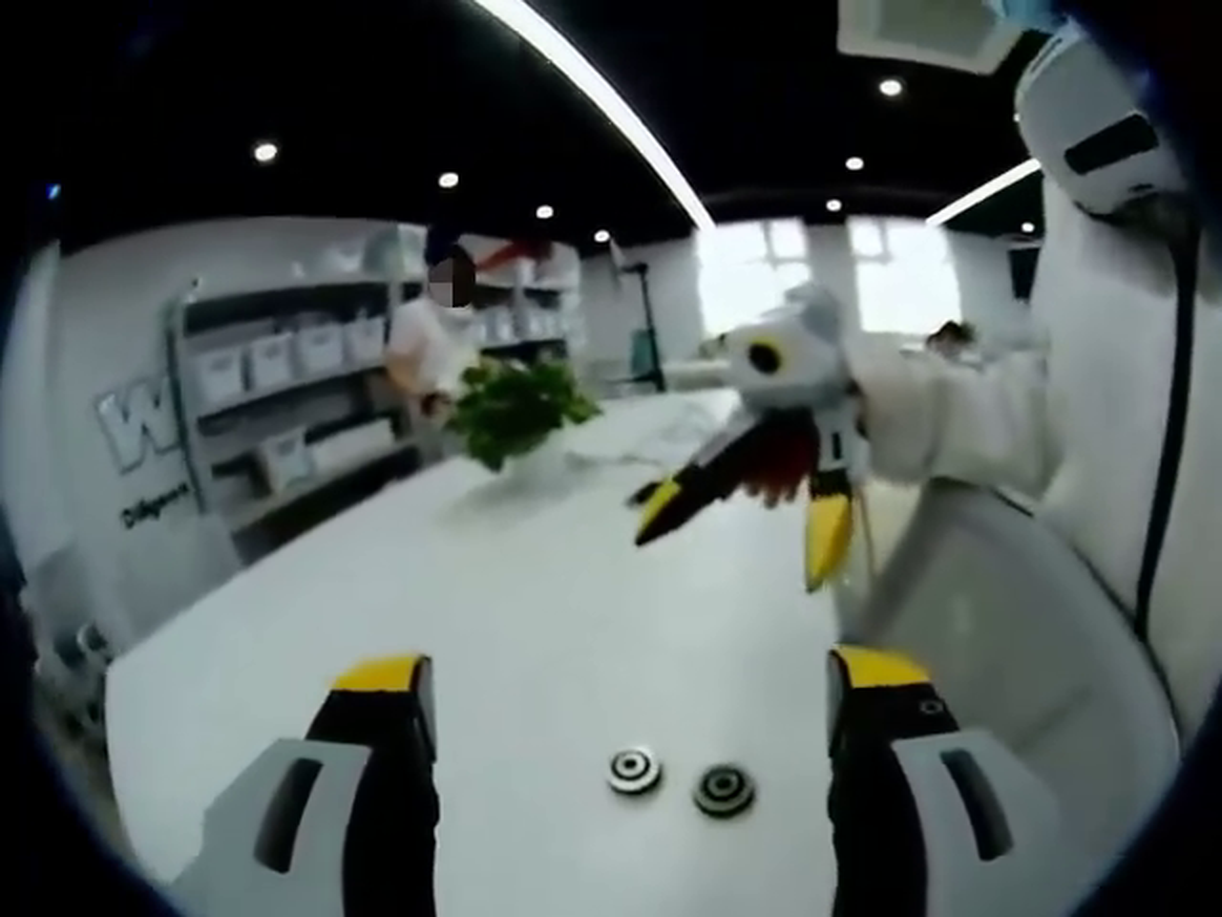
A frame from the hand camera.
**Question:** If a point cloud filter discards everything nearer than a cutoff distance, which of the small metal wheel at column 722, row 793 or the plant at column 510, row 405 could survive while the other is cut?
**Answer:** the plant

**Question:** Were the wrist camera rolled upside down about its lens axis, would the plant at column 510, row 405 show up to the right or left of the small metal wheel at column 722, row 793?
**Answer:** right

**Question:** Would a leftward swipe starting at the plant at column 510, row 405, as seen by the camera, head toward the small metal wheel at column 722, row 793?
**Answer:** no

